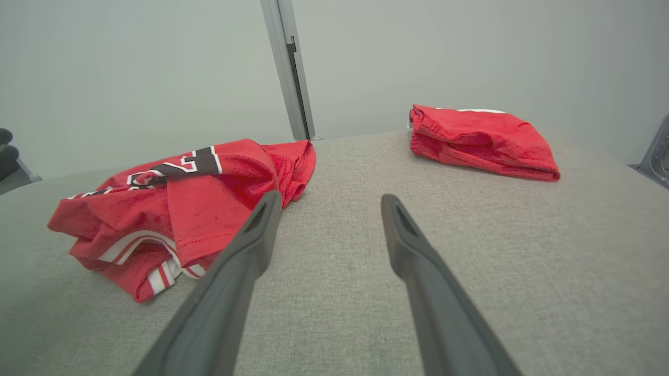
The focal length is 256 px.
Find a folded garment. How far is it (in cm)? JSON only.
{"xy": [481, 138], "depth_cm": 26.6}
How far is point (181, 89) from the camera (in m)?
0.658
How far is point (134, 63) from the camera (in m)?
0.628
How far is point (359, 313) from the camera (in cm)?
16.9
